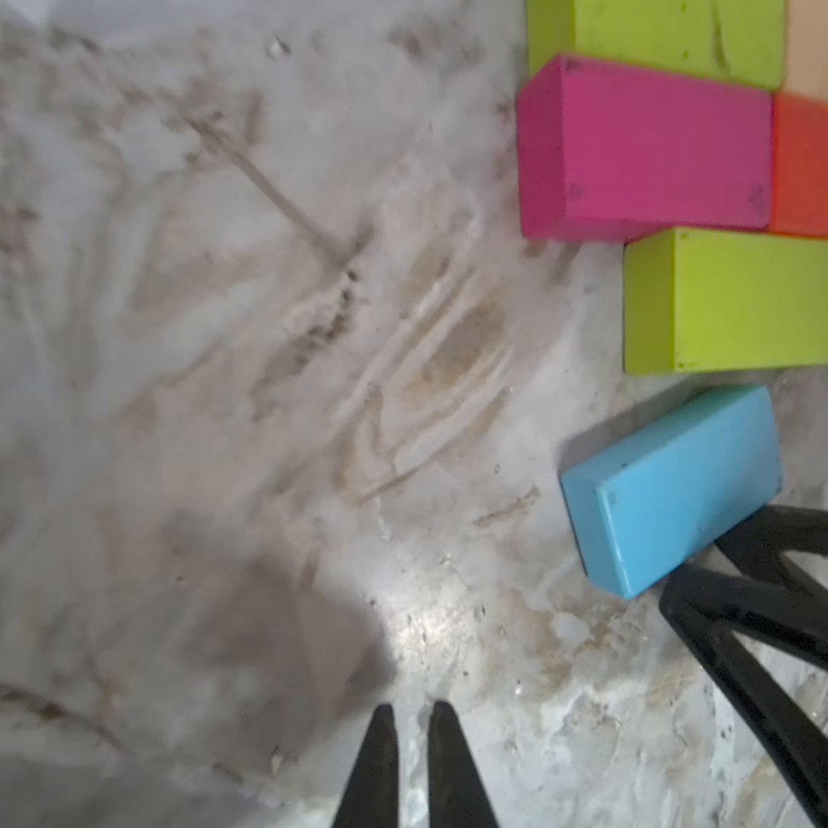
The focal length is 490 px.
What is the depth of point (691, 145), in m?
0.105
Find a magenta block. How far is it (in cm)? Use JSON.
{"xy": [642, 147], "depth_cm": 10.0}
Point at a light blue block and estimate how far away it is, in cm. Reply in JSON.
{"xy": [676, 482], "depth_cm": 11.6}
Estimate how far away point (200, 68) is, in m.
0.083
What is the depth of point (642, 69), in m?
0.099
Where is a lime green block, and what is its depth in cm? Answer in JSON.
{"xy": [729, 297], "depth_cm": 11.5}
